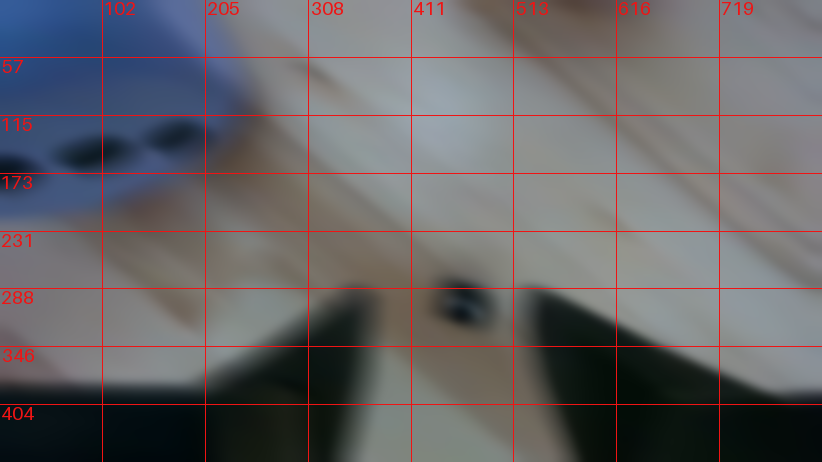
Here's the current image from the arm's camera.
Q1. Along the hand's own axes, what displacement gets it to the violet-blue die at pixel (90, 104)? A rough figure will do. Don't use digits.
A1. Eight centimetres to the left, five centimetres up, zero centimetres back.

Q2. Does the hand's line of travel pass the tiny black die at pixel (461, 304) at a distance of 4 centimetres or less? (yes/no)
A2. Yes.

